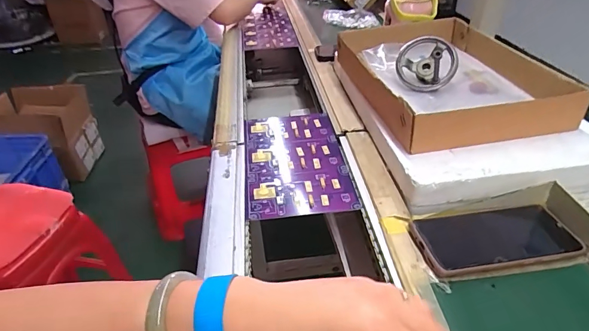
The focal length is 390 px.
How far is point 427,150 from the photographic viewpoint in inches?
19.57

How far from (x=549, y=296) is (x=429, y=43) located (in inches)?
17.11

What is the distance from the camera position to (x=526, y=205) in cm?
45.1

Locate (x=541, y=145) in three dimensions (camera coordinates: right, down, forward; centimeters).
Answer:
(32.6, -2.6, 51.5)

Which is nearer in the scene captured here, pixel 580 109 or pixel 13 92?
pixel 580 109

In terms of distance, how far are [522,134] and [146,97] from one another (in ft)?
3.63

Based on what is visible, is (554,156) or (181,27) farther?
(181,27)

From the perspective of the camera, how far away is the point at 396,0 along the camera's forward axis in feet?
2.69

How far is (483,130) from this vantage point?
1.637ft

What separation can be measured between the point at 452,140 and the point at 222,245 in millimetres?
314

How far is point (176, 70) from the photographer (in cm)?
122.7

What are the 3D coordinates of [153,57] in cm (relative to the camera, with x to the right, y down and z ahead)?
(-44.2, -33.9, 123.9)

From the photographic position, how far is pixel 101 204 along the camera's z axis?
5.530ft

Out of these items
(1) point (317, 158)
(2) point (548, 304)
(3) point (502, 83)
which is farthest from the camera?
(3) point (502, 83)

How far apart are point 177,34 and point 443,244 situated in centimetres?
103.0

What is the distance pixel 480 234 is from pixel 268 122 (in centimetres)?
36.3

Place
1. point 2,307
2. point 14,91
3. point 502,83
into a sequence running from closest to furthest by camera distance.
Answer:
point 2,307 < point 502,83 < point 14,91

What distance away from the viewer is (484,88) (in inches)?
24.27

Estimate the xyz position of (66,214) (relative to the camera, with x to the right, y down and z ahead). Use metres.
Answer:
(-0.565, 0.121, 0.971)

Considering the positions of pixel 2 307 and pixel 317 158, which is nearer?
pixel 2 307

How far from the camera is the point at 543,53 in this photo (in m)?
1.28

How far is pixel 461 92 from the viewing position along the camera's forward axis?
62.4 cm

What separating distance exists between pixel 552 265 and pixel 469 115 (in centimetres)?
19.3
